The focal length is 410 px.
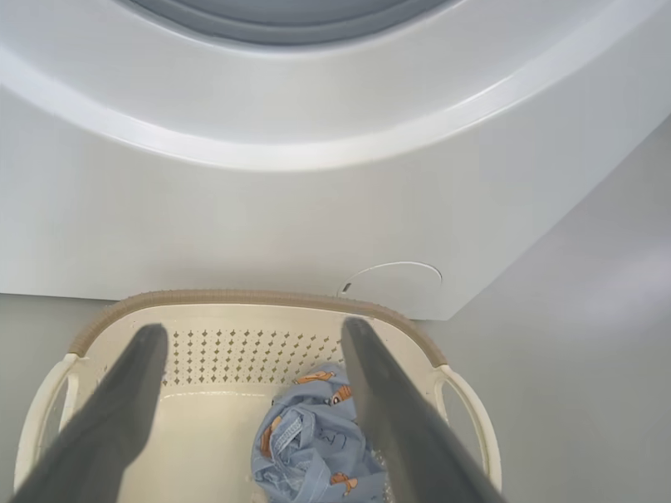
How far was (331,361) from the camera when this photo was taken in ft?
1.236

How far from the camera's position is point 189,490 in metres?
0.344

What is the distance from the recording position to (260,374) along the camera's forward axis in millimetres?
389

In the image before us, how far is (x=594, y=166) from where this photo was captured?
0.295 metres

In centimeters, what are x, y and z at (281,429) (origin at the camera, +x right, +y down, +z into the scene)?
(-4.3, 14.4, 31.7)

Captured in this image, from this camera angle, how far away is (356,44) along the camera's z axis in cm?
23.9

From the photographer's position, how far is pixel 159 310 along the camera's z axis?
0.292 metres

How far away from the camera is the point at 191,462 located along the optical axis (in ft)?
1.174

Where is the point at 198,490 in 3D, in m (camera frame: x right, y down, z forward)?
(-0.126, 0.223, 0.346)

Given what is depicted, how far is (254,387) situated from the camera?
40.5cm

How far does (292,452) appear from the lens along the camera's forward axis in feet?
1.020

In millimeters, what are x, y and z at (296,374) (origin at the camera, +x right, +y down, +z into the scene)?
(-38, 121, 391)
